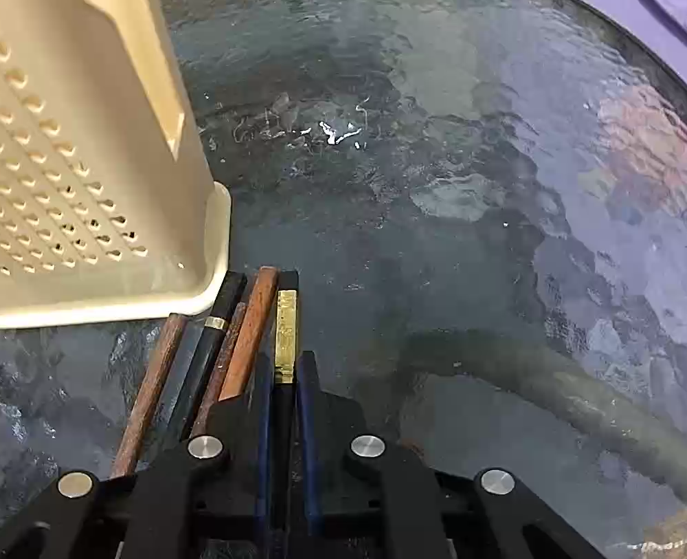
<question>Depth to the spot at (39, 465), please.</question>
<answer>115 mm.</answer>
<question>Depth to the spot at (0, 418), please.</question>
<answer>123 mm.</answer>
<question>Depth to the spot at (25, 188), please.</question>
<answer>84 mm.</answer>
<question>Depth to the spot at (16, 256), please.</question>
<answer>107 mm.</answer>
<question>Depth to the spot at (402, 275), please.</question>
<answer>154 mm.</answer>
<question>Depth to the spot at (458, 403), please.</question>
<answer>129 mm.</answer>
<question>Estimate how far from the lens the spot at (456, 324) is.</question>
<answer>143 mm.</answer>
